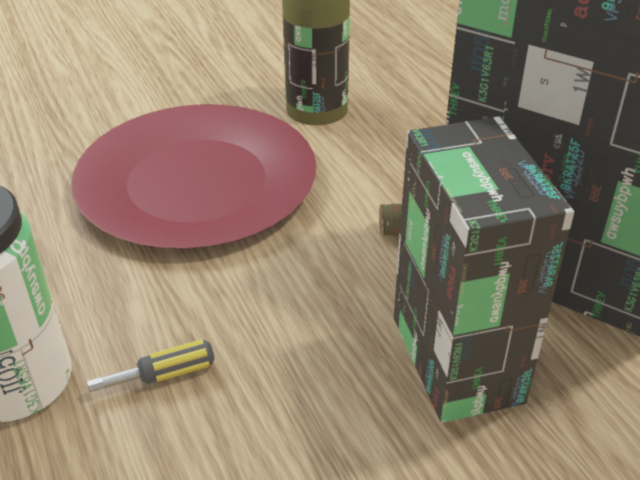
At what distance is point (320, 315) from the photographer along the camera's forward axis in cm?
61.9

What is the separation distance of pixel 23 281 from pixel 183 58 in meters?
0.486

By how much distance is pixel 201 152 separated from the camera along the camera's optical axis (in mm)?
774

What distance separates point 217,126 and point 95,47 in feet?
0.781

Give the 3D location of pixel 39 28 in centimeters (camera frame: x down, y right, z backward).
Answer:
(-24.9, -33.0, -97.7)

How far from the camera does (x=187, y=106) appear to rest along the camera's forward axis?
2.671 feet

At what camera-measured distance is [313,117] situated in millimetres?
809

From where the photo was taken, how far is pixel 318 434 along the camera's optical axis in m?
0.538

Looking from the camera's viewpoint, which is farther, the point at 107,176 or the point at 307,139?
the point at 307,139

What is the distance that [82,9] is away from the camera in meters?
1.015

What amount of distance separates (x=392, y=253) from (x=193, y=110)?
0.267 metres

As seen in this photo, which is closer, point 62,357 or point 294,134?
point 62,357

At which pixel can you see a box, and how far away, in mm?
(476, 264), 454 mm

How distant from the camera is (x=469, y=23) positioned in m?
0.534

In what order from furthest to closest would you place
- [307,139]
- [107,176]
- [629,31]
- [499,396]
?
1. [307,139]
2. [107,176]
3. [499,396]
4. [629,31]

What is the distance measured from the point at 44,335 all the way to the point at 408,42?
0.578m

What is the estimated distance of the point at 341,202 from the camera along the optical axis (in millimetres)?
722

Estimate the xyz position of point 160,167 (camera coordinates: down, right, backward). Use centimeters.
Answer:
(-6.6, -14.5, -75.6)
